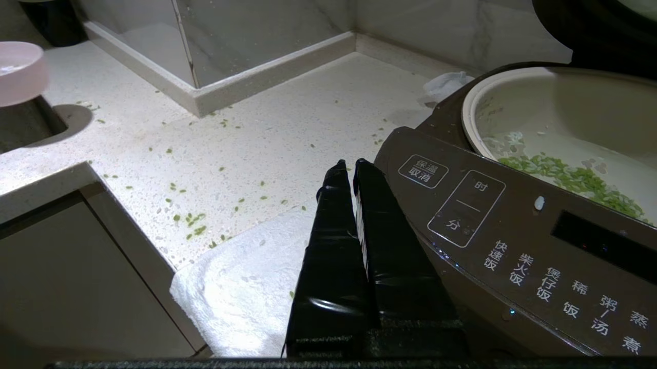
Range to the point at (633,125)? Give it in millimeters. 335 mm.
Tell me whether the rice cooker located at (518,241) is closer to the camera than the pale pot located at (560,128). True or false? True.
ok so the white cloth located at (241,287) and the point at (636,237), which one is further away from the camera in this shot The white cloth located at (241,287).
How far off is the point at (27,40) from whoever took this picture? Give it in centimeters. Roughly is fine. 75 cm.
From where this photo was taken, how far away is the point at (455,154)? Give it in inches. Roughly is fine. 8 in.
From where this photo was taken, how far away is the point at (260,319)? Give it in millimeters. 310 mm.
